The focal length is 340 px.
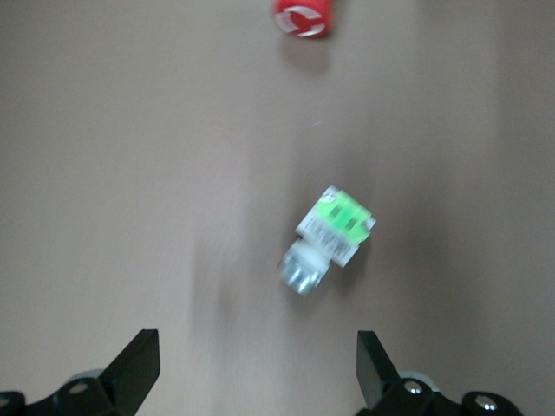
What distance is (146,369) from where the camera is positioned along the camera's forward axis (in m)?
0.135

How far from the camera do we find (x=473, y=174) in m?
0.229

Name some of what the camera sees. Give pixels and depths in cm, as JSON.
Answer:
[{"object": "button", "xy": [334, 233], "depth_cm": 20.1}]

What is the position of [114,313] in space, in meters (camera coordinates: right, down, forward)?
(-0.118, 0.072, 0.237)

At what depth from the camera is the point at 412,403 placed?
3.82 inches

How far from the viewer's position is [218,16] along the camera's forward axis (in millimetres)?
244

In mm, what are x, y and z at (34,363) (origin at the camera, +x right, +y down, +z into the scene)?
(-175, 108, 237)

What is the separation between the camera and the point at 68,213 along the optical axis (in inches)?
9.51

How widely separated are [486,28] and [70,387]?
0.306m

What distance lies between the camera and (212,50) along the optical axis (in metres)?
0.242

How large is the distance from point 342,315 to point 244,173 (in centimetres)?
12.0

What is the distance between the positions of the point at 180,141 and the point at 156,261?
8.7 cm

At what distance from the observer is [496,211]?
227 mm

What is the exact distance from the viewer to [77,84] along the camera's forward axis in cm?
24.6

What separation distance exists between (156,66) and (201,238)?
13.0 cm
